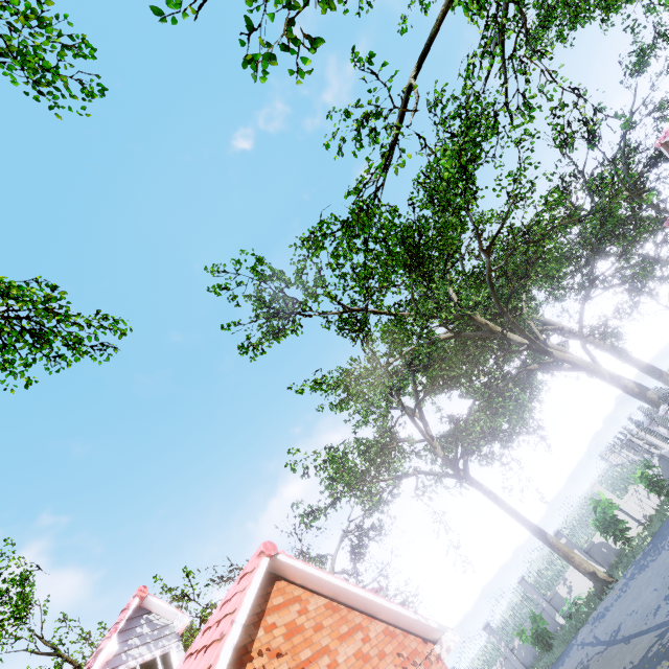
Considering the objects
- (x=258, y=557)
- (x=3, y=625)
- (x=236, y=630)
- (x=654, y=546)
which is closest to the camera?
(x=236, y=630)

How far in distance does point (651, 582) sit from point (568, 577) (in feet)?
25.0

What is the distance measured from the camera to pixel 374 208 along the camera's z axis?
8.83m

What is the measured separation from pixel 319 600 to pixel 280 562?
986mm

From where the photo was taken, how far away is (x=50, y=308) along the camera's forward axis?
8.38 metres

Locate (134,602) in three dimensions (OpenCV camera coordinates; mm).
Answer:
(-5643, 7558, 9430)

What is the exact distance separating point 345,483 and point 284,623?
10.4 m

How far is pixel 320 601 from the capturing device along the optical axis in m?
5.84

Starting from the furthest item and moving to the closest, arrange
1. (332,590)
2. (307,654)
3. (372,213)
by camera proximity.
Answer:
(372,213) → (332,590) → (307,654)

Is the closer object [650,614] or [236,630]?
[236,630]

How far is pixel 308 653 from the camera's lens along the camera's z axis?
4.88 m

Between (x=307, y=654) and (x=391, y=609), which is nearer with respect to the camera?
(x=307, y=654)

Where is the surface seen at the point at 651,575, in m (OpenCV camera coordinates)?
(11.14, 8.46, 11.75)

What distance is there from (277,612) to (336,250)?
925 centimetres

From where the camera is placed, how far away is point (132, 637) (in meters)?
8.99

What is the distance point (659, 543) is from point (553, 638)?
6.73m

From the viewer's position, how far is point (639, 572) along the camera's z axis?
42.9 ft

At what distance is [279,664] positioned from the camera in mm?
4508

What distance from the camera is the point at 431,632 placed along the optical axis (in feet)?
21.5

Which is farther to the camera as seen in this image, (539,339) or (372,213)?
(539,339)

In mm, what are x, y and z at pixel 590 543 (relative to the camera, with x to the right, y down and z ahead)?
(13288, 10842, 17391)

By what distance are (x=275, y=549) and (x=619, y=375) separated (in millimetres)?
16015

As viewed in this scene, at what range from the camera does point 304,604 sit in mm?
5594
